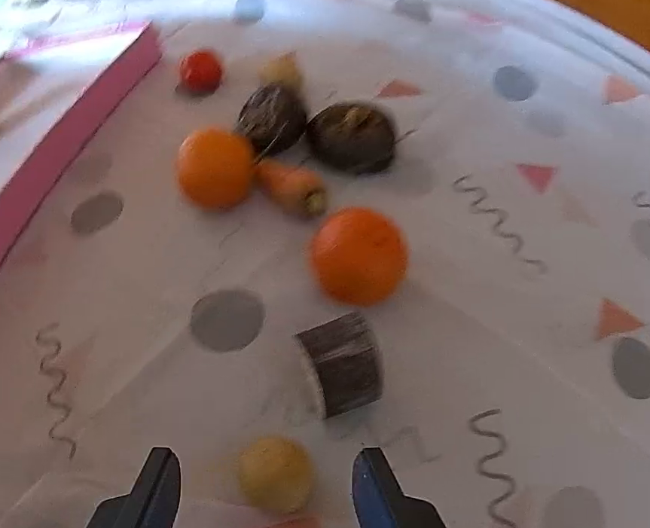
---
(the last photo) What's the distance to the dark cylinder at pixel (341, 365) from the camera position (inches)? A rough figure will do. 6 inches
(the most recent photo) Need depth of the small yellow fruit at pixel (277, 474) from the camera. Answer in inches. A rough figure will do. 5 inches
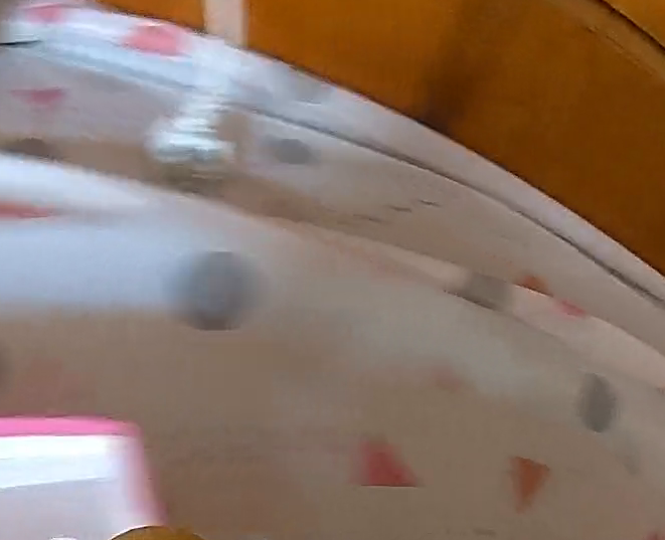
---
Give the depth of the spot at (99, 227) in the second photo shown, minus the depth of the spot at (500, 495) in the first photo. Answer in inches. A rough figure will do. 3 inches
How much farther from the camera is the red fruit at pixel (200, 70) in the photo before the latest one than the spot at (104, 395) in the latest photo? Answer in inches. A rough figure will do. 3 inches
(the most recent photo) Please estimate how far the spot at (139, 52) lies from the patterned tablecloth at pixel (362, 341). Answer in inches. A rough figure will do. 8 inches
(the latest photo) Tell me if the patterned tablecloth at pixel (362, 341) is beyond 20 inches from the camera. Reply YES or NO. NO
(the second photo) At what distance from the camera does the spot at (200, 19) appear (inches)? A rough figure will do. 14 inches
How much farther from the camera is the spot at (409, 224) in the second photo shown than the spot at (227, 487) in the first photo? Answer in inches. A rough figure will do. 8 inches
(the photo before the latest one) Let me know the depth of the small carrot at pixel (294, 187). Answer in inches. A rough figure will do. 8 inches
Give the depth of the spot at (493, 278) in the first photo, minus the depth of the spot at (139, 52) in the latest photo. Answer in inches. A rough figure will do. -5 inches
